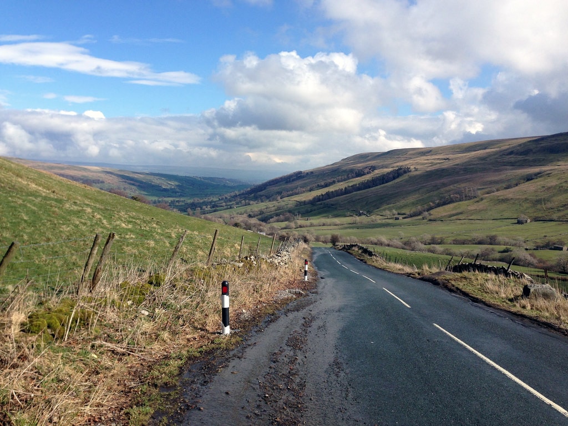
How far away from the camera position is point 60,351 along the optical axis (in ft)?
17.7

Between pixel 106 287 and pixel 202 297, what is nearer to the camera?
pixel 106 287

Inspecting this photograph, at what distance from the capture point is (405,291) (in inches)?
648

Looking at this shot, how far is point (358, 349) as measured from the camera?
7.46 metres

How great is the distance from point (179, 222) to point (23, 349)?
123ft

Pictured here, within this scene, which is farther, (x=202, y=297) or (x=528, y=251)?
(x=528, y=251)

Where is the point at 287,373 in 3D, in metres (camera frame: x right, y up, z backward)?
(0.06, -2.90, -6.04)

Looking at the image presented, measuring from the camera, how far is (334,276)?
24.5 metres

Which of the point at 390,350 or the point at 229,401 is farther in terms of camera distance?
the point at 390,350

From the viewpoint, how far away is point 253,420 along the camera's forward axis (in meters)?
4.50

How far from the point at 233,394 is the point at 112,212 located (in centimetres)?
3064

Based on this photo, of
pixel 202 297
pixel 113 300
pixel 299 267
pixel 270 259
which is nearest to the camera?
pixel 113 300

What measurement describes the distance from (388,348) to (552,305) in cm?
784

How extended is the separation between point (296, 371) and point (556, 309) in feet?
33.6

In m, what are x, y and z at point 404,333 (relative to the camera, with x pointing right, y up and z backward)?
(3.15, -3.15, -8.73)

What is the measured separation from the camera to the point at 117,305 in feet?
24.1

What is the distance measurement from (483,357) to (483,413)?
2630 mm

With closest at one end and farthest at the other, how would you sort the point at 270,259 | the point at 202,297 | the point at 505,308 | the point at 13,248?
the point at 13,248
the point at 202,297
the point at 505,308
the point at 270,259

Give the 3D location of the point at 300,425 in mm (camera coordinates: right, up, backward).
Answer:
(215, -2790, -4398)

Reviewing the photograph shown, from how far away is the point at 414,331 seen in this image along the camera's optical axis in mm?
8969

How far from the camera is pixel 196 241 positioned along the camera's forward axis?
30188 mm

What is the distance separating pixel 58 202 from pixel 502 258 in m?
64.0

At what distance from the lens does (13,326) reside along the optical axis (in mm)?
5137
